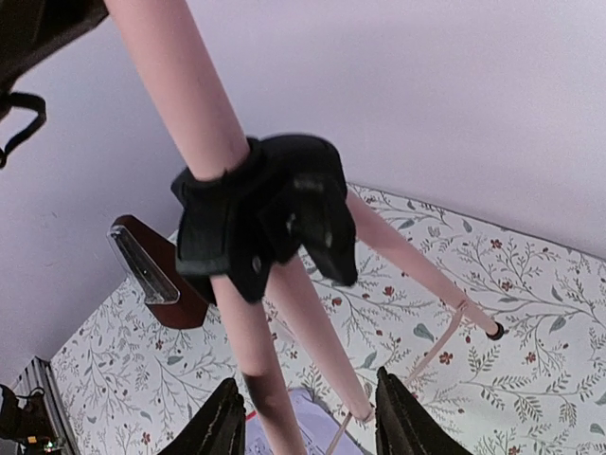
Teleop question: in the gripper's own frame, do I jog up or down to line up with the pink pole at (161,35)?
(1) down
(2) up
2

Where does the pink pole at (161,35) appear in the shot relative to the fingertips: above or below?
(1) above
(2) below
1

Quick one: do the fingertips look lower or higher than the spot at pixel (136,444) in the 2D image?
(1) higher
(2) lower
1

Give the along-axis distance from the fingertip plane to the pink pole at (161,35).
0.009 metres

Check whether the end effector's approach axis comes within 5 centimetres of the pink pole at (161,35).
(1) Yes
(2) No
2

